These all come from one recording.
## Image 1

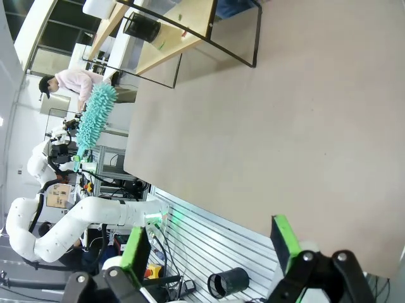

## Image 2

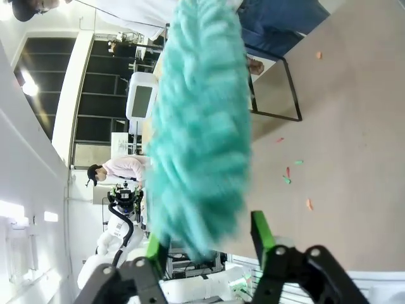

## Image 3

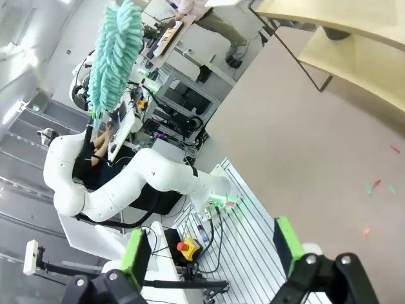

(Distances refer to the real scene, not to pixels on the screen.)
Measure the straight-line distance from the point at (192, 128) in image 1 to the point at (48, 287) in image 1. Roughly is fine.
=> 64 cm.
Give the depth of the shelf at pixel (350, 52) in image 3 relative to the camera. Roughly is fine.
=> 42 cm.
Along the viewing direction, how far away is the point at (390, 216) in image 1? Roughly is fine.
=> 25 cm.
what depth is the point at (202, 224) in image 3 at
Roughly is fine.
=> 102 cm.
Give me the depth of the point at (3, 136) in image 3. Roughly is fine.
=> 298 cm.
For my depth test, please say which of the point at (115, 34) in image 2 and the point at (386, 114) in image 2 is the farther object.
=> The point at (115, 34) in image 2.
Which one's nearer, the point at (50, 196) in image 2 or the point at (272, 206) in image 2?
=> The point at (272, 206) in image 2.
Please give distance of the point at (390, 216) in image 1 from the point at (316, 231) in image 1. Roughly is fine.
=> 14 cm.
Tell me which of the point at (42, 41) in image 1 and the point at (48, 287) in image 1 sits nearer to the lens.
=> The point at (48, 287) in image 1.
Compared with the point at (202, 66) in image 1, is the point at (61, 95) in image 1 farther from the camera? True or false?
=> True.
